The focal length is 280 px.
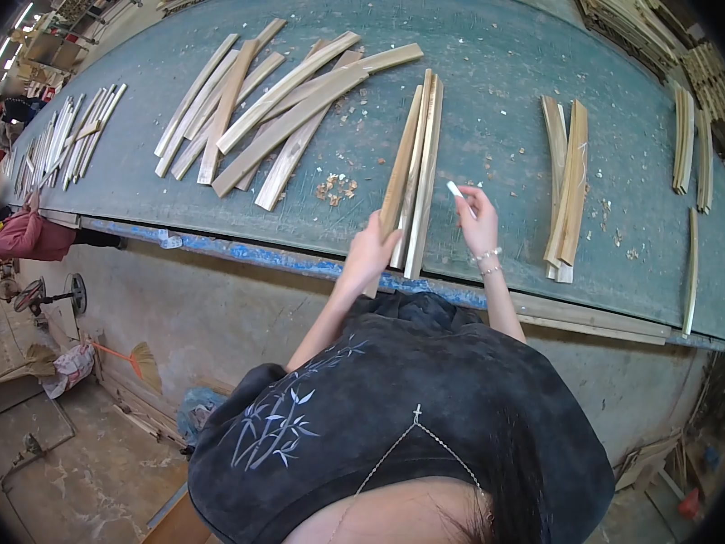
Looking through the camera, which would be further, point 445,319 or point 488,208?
point 445,319

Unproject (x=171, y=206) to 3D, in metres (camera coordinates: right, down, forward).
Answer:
(-0.481, -0.167, 0.569)

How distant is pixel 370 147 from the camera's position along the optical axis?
52.9 cm

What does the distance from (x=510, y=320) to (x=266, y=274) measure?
1237 millimetres

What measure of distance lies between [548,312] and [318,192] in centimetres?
54.6

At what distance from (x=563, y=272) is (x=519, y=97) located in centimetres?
40.1

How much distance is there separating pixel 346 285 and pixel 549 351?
4.697 feet

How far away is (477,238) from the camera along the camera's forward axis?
1.186 feet

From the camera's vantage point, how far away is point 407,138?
447mm

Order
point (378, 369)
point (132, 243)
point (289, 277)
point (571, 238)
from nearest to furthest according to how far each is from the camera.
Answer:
1. point (378, 369)
2. point (571, 238)
3. point (289, 277)
4. point (132, 243)

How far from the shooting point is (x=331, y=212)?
540mm

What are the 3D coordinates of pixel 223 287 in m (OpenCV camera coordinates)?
(-0.787, 0.084, 1.439)

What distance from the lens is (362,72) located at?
0.475 meters

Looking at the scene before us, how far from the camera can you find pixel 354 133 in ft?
1.737

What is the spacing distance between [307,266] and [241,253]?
0.545 ft

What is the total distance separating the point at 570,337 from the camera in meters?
1.297

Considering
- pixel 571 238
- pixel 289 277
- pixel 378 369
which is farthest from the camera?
pixel 289 277

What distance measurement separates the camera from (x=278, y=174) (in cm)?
53.2

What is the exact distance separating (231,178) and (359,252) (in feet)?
1.212

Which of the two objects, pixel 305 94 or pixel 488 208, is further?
pixel 305 94

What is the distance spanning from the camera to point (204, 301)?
1.452m

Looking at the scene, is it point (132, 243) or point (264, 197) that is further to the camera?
point (132, 243)

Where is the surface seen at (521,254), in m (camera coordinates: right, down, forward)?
(0.324, -0.035, 0.500)
